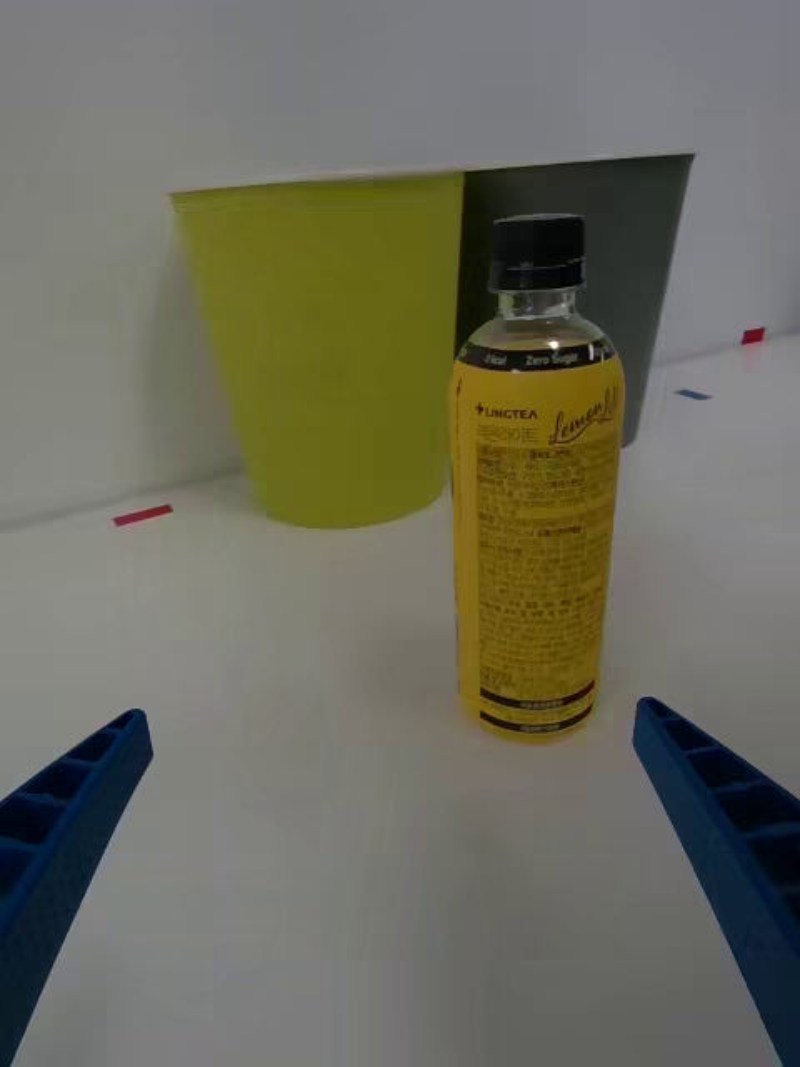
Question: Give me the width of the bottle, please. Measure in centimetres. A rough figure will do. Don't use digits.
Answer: six centimetres

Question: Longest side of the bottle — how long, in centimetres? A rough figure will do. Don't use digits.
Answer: twenty centimetres

